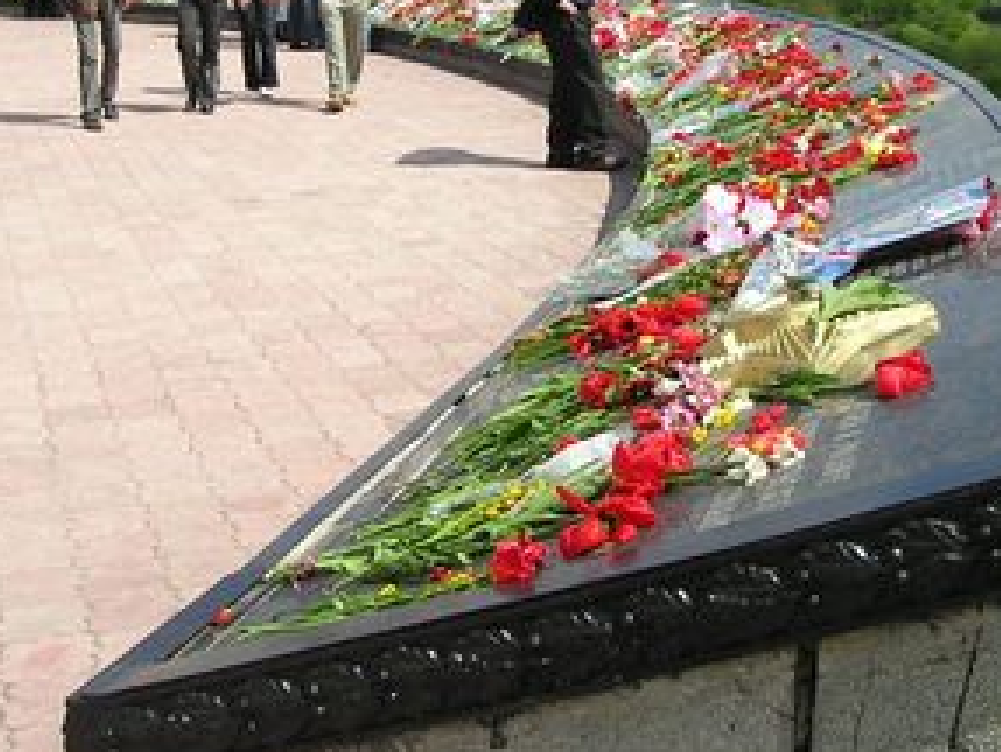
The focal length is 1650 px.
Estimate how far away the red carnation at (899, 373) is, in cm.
292.8
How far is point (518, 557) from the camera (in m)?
2.617
